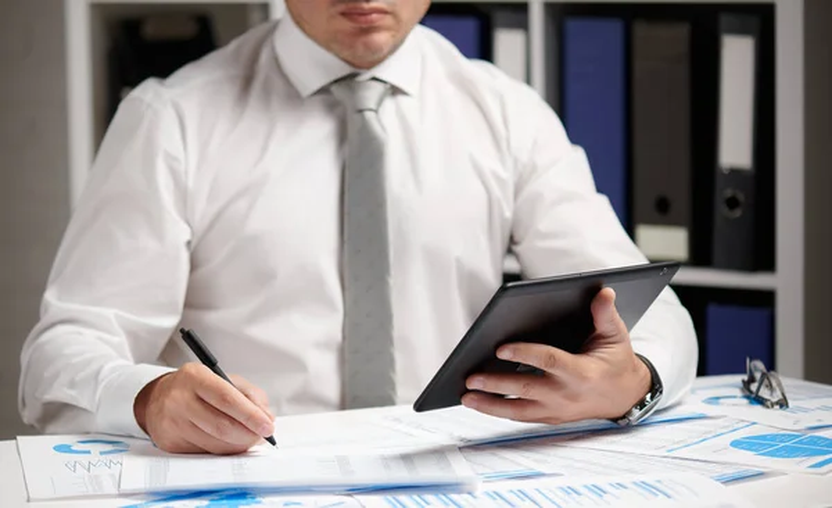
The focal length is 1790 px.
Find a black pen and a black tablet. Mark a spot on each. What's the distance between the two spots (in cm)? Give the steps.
Black pen: pixel (208, 361), depth ≈ 154.5 cm
Black tablet: pixel (541, 321), depth ≈ 151.0 cm
Difference across the image ≈ 28.7 cm
Depth difference = 154.5 - 151.0 = 3.5 cm
Total distance = √(difference across the image² + depth difference²) = √(28.7² + 3.5²) = 28.9 cm
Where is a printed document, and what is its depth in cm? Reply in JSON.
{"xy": [297, 472], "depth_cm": 141.2}
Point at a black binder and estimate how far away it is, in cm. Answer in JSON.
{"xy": [742, 150], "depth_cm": 224.8}
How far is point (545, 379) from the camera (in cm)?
155.2
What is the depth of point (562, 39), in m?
2.43
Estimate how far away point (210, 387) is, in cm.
150.1
